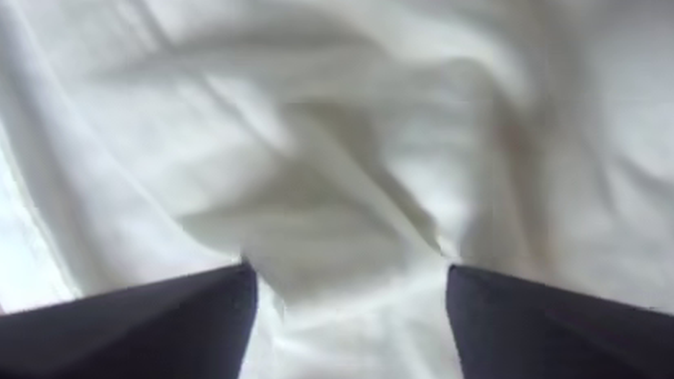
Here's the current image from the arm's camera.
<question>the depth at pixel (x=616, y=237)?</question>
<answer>13.1 cm</answer>
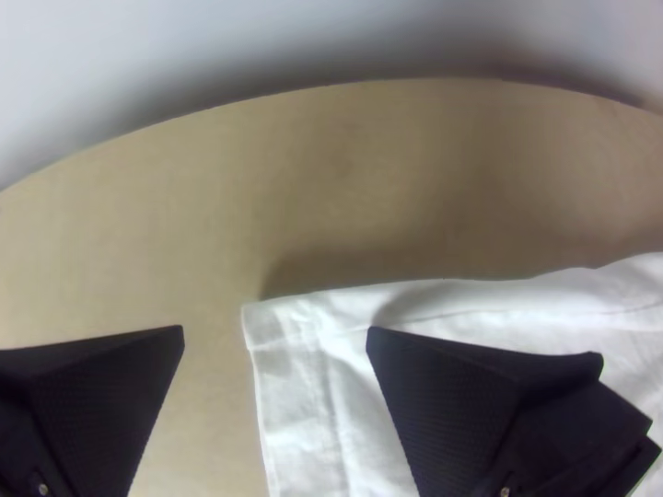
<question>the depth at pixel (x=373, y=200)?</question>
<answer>15.2 cm</answer>
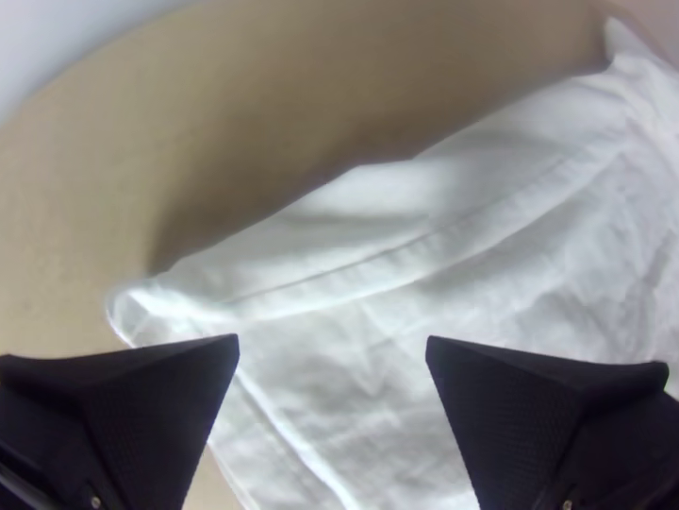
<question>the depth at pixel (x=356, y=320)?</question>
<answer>13.2 cm</answer>
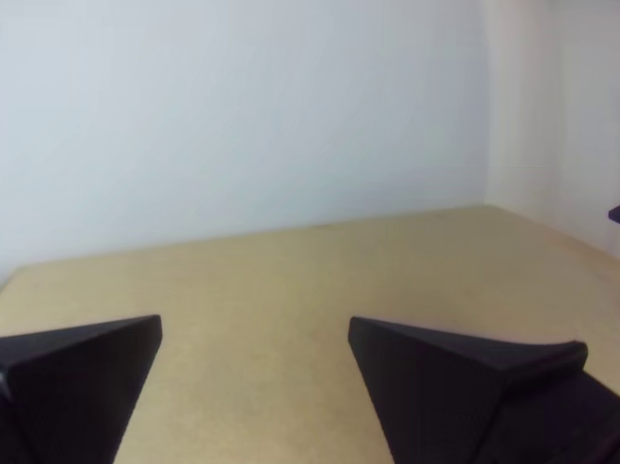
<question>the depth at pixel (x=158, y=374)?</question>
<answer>23.4 cm</answer>
